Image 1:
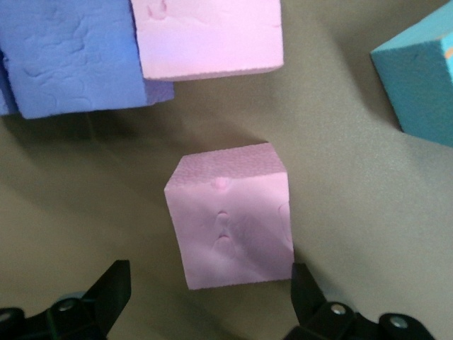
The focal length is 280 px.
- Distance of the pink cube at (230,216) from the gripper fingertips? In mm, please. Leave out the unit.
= 51
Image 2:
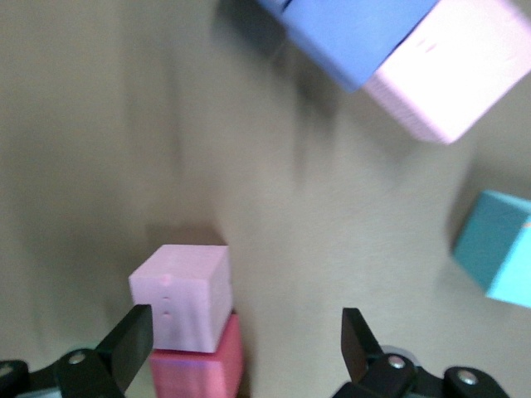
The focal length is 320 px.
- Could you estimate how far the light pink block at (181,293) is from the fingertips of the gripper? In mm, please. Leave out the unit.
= 84
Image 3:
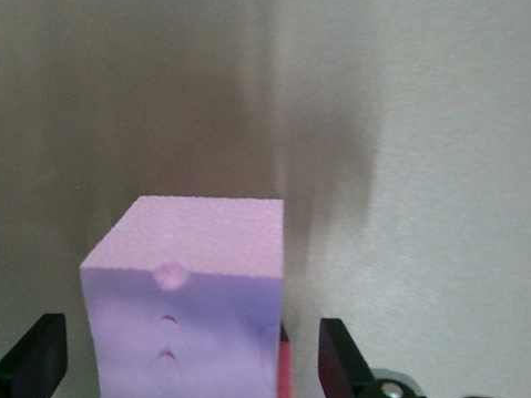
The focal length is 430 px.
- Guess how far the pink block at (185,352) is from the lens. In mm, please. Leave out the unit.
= 128
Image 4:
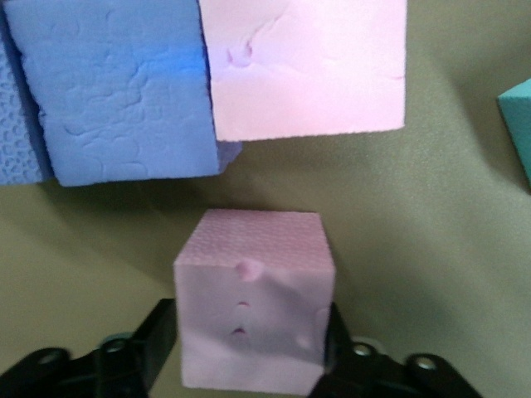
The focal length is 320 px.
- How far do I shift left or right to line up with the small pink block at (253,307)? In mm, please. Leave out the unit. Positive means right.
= 5
